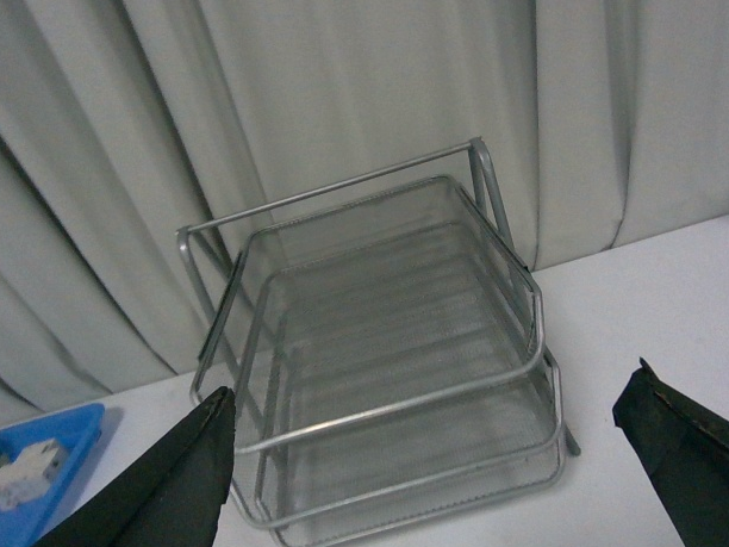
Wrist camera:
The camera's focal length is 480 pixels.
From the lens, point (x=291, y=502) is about 18.3 inches away.
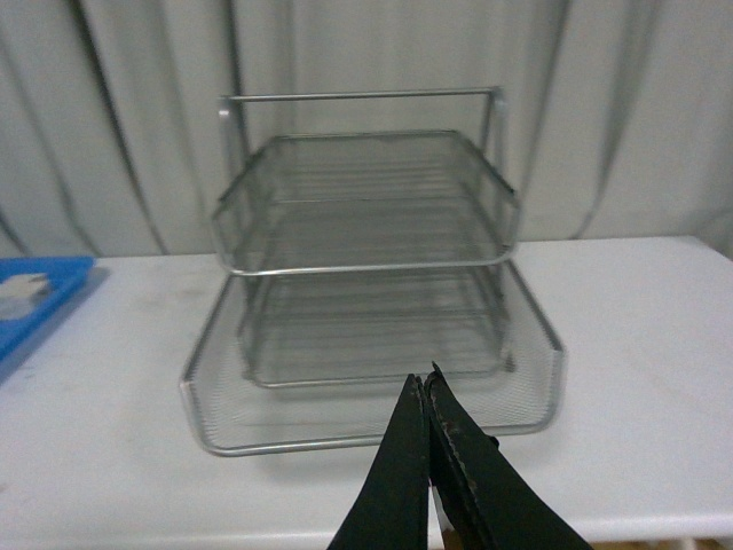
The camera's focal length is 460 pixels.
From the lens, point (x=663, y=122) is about 24.1 inches away.
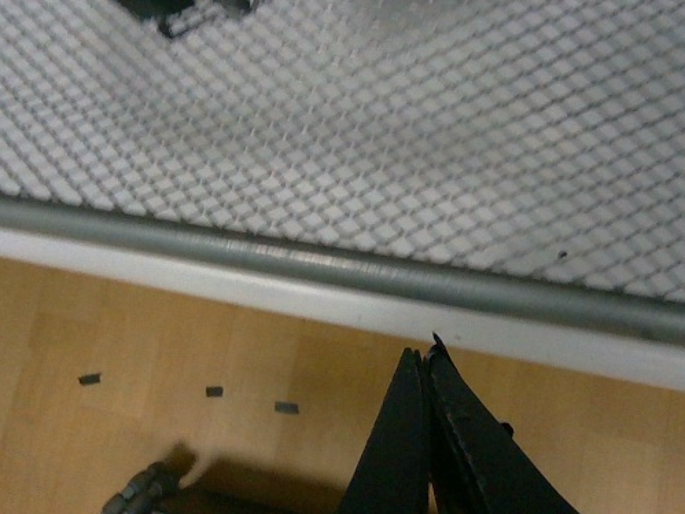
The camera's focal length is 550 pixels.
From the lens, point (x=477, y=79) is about 7.2 inches away.
